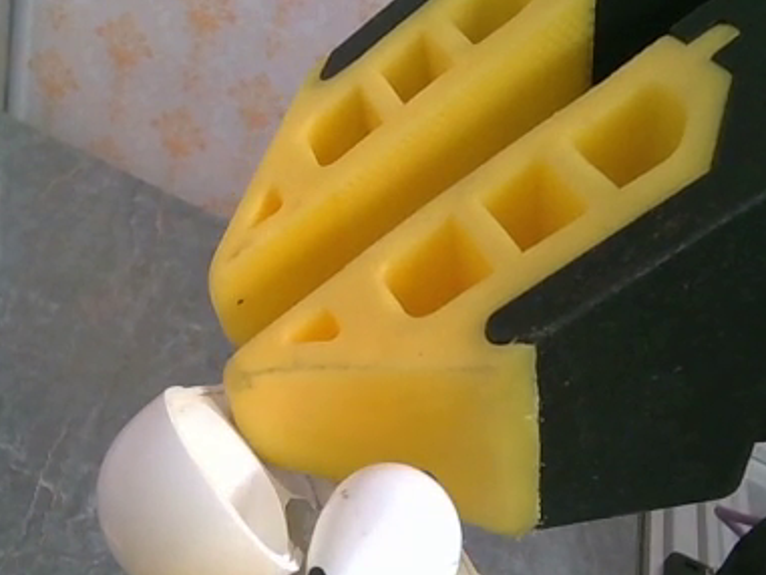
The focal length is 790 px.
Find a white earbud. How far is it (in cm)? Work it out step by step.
Pixel: (383, 555)
Edge pixels: (312, 539), (461, 539)
Span in the image = 461 - 312 = 149 px
True span: about 1.4 cm
Depth = focal length * true span / span in the image = 790 * 1.4 / 149 = 7.4 cm
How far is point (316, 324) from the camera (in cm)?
9.0
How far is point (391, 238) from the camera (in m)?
0.089
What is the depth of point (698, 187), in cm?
7.1
